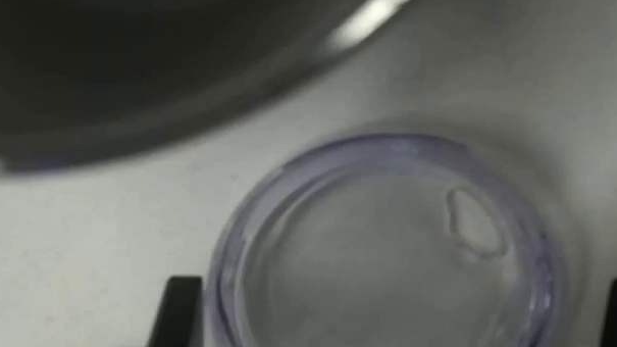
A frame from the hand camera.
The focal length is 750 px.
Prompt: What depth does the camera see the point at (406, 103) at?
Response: approximately 16.4 cm

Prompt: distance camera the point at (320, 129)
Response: approximately 16.4 cm

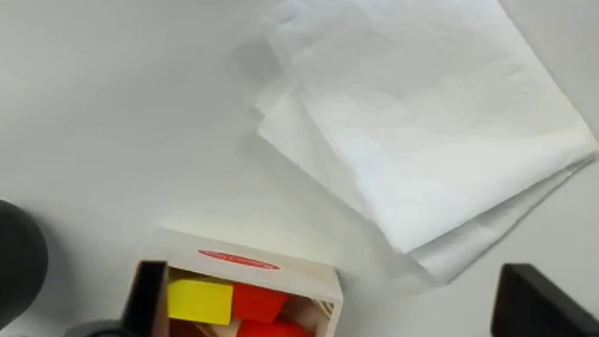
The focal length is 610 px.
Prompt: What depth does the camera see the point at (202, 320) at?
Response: approximately 40.4 cm

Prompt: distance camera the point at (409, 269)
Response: approximately 44.0 cm

